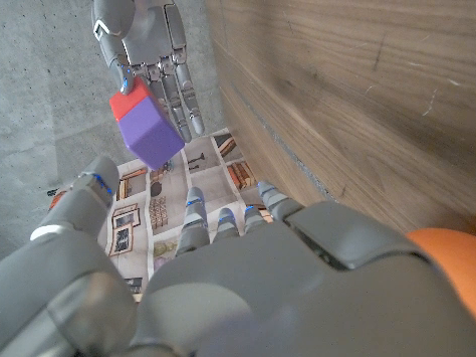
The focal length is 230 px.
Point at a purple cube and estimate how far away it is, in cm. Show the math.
Location: (151, 134)
Opposite edges: (130, 149), (167, 120)
Apparent size = sqrt((167 - 130)^2 + (149 - 120)^2) = 47 px
Physical size: about 3.9 cm
Distance = focal length * physical size / apparent size = 230 * 3.9 / 47 = 19.1 cm
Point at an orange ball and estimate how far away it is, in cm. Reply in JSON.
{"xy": [464, 283], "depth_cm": 13.0}
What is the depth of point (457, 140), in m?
0.155
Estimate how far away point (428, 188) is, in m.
0.185
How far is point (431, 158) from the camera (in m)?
0.176
